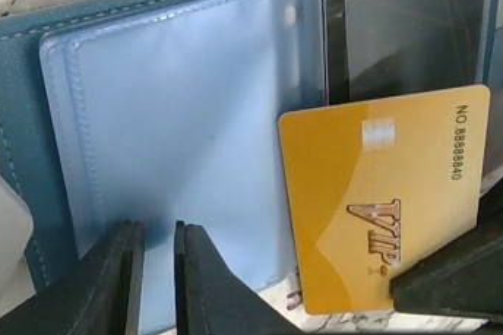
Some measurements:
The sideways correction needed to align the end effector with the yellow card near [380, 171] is 6.3 cm to the right.
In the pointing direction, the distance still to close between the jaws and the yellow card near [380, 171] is 2.2 cm.
